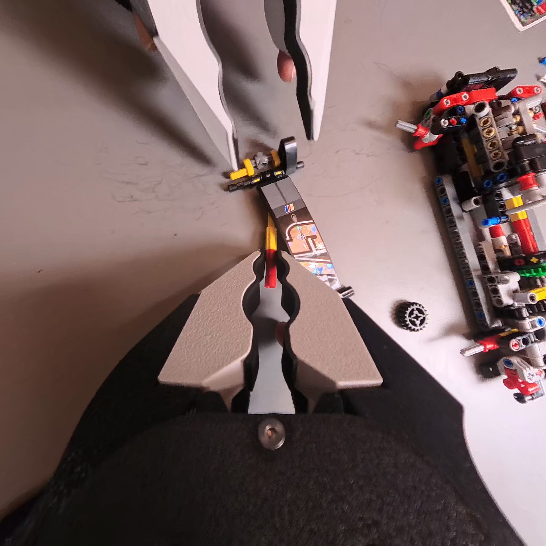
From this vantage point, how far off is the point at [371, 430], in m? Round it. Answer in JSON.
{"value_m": 0.05}
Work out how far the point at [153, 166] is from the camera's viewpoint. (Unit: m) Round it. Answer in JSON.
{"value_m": 0.15}
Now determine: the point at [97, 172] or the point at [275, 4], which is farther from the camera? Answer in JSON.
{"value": "point at [97, 172]"}
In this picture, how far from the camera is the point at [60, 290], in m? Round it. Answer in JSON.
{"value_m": 0.14}
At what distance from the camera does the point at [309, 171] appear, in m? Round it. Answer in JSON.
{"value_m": 0.17}
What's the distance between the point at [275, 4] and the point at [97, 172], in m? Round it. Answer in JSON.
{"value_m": 0.14}
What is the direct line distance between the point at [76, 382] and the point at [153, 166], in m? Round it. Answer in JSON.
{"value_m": 0.14}
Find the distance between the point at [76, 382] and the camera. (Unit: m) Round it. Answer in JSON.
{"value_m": 0.13}
